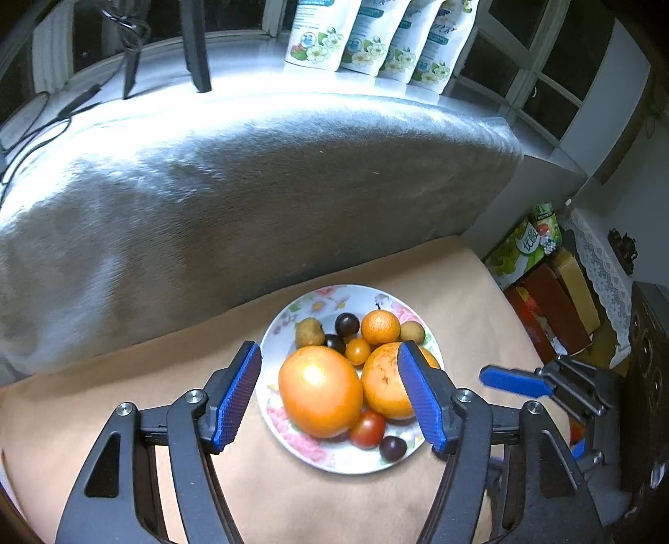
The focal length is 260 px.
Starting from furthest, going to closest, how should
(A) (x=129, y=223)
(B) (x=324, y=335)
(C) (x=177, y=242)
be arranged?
1. (B) (x=324, y=335)
2. (C) (x=177, y=242)
3. (A) (x=129, y=223)

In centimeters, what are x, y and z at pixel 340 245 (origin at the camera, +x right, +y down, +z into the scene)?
(0.9, -2.7, 21.9)

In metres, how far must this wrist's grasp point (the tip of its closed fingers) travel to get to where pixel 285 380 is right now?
0.06

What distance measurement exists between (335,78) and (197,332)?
0.925 feet

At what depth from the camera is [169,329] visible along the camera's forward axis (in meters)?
0.18

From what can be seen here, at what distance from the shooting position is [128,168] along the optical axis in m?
0.08

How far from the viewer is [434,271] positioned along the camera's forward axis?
1.020 feet

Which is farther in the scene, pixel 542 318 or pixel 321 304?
pixel 542 318

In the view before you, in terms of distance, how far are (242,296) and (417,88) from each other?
1.115 feet

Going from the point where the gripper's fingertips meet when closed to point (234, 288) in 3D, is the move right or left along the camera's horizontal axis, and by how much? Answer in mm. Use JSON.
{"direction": "left", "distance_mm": 70}

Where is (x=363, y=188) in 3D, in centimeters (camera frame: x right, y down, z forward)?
(2.4, -6.2, 17.1)

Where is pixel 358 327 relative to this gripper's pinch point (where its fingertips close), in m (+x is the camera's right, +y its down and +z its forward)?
(0.026, 0.009, 0.092)

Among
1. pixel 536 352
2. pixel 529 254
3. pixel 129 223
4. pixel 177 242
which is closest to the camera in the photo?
pixel 129 223

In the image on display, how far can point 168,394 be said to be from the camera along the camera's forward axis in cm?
17.3

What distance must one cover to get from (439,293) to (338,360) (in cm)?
18.7

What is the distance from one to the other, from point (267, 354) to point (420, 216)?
195 mm

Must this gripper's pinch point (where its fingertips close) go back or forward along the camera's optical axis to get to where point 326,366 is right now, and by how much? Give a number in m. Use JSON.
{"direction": "forward", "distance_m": 0.033}

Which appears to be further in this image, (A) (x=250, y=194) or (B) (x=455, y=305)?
(B) (x=455, y=305)

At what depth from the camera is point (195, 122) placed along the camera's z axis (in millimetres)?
92

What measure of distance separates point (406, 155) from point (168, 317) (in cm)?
20.7

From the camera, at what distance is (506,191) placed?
0.35 metres

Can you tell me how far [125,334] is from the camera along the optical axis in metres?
0.14

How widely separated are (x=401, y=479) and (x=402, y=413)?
86 millimetres

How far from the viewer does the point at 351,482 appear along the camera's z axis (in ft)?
0.55

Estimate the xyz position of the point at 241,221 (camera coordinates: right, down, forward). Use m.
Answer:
(-0.050, -0.032, 0.137)

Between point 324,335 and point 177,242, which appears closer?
point 177,242

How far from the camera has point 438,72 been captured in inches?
9.75
